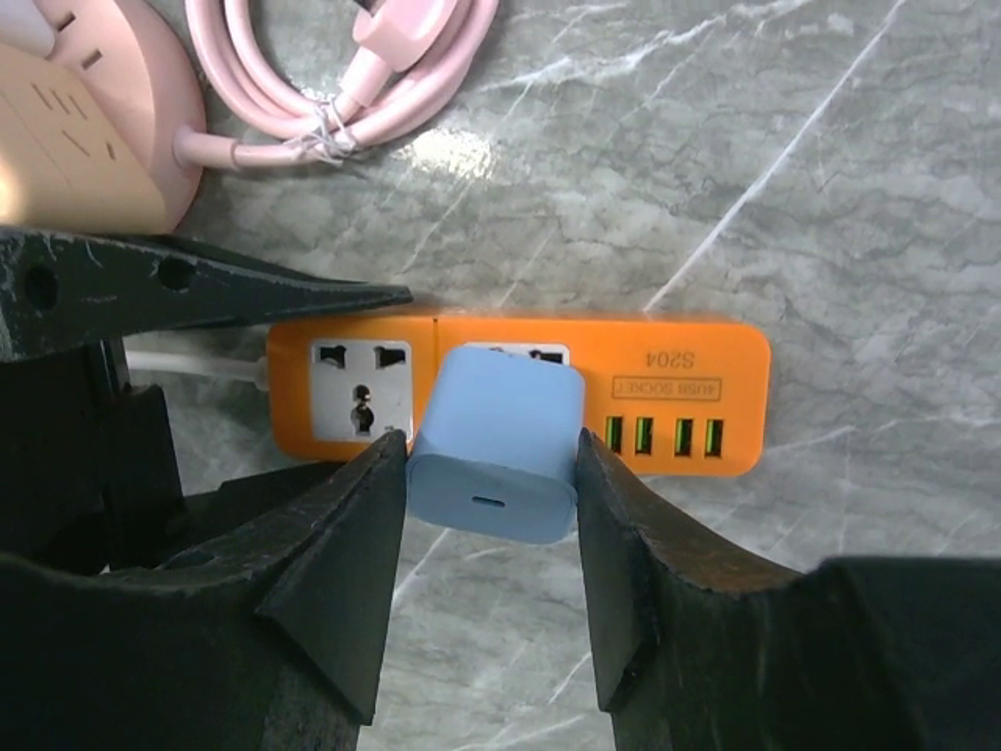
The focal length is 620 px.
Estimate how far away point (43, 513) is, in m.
0.12
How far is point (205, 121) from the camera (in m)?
0.21
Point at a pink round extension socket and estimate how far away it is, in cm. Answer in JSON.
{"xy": [163, 94], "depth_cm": 19.2}
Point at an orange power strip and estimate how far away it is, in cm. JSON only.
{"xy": [676, 371], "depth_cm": 18.9}
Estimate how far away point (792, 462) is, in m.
0.22
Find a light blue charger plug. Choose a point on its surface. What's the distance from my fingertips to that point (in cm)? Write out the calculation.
Where the fingertips would meet: at (490, 448), depth ~ 14.9 cm
Light blue charger plug: at (498, 448), depth ~ 14.6 cm
Forward = object depth - fingertip depth = 14.6 - 14.9 = -0.3 cm
Right of the fingertips ~ 0.2 cm
Down from the fingertips ~ 0.0 cm
Distance = sqrt(forward**2 + right**2 + down**2) = sqrt((-0.3)**2 + 0.2**2 + 0.0**2) = 0.4 cm
